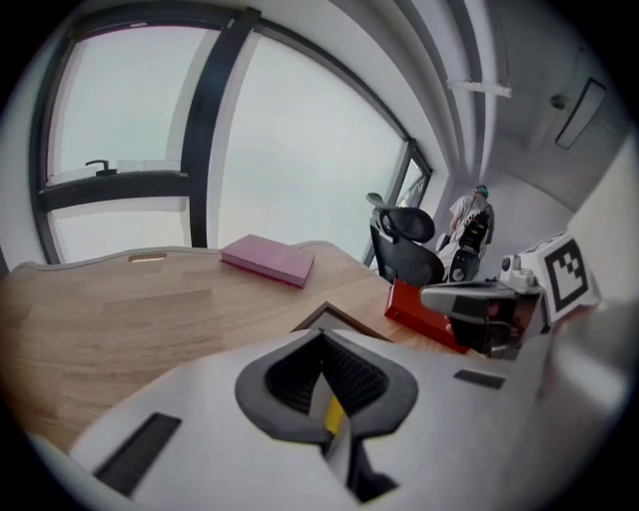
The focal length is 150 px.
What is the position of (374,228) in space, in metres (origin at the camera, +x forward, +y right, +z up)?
(0.784, 0.308, 0.149)

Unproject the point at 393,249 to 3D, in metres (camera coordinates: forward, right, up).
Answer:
(0.674, 0.359, 0.031)

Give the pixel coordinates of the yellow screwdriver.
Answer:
(334, 414)

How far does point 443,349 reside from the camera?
10.30 inches

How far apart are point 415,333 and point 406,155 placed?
5.715ft

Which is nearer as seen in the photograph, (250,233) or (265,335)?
(265,335)

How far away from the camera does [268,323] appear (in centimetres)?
24.8

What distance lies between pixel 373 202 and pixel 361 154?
0.798 metres

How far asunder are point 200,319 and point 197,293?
2.69 inches

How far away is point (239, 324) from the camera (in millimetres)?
227

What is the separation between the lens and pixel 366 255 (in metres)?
1.860

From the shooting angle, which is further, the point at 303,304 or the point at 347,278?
the point at 347,278

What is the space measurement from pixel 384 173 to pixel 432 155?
2.545 ft

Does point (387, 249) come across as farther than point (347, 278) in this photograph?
Yes

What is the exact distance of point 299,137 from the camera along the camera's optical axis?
730 mm

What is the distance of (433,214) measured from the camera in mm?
1880

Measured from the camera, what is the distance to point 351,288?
1.357 feet

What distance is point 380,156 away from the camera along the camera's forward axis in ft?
3.882
